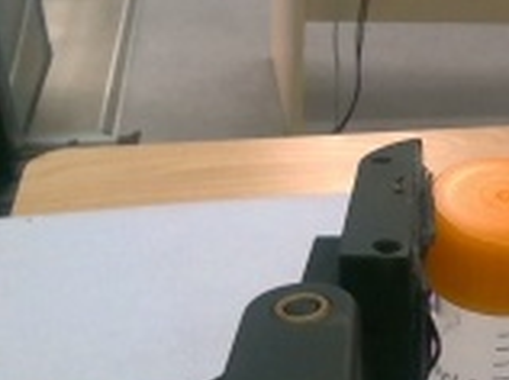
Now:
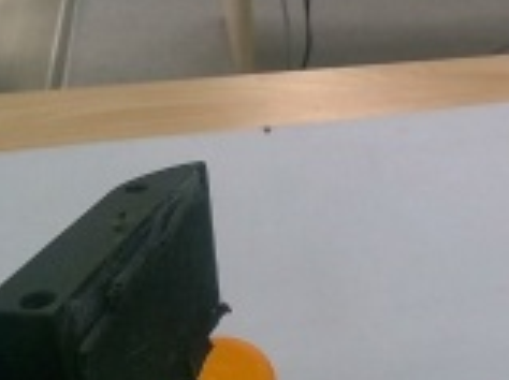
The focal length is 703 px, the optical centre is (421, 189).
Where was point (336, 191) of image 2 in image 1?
hidden
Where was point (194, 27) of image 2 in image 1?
[243, 66]
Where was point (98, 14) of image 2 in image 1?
[151, 51]
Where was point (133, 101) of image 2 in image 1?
[232, 158]
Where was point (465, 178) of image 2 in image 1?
out of view
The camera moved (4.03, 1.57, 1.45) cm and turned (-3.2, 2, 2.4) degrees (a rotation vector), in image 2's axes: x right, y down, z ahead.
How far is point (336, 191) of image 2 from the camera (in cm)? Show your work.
Match in image 1: hidden, so can't triangulate
Depth ≈ 36.1 cm
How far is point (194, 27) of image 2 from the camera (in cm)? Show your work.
Match in image 1: (243, 66)
Lens distortion: small
Without the rotation = (243, 66) rotated by (3.2, -2, -2.4) degrees = (209, 32)
Shift in x = 209 − 194 = 15 px
Pixels from centre = 209 − 421 = -212 px
Depth = (focal length × move right − pixels from centre × move ahead) ÷ shift = (703 × 4.03 − (-212) × 1.45) ÷ 15 = (2833.09 − (-307.4)) ÷ 15 = 3140.49 ÷ 15 = 209.4 cm
